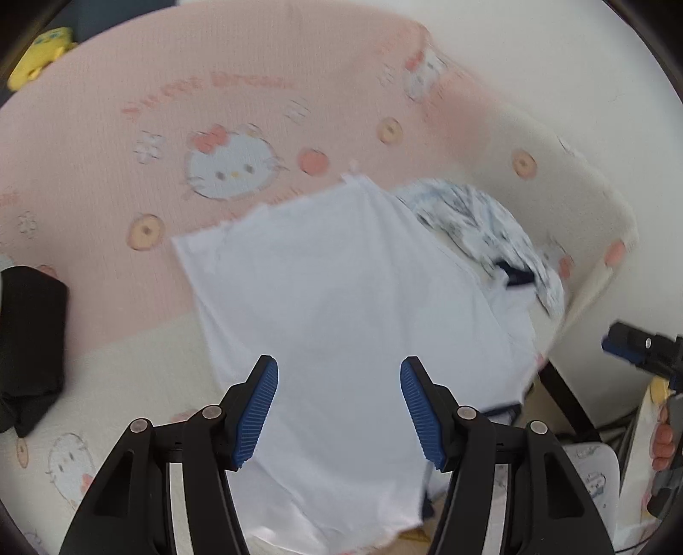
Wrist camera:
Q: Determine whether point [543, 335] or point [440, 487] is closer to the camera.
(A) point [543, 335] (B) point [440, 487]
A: B
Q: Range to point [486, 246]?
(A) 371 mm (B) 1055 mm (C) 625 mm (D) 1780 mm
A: A
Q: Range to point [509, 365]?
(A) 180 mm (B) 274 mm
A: B
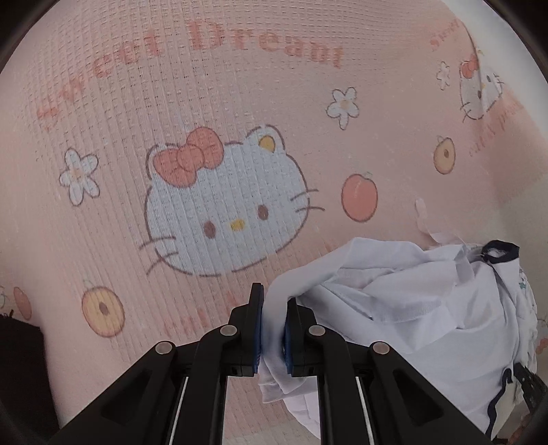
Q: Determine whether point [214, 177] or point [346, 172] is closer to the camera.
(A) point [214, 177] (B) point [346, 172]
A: A
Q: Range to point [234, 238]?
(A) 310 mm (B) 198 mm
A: B
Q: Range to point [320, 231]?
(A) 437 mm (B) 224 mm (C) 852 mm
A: B
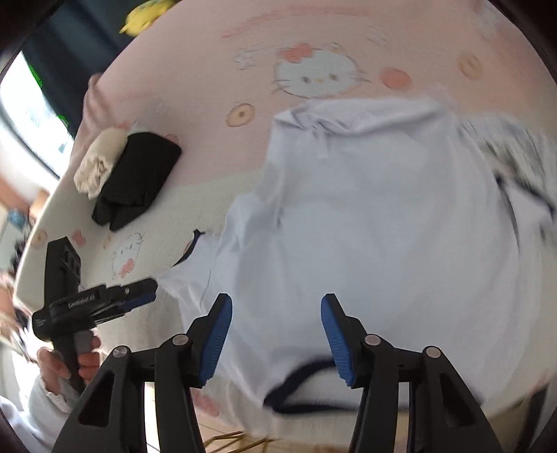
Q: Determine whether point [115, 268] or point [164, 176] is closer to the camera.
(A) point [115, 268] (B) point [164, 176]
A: A
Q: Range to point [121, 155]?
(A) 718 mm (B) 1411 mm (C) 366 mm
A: C
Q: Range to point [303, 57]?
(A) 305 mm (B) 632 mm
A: A
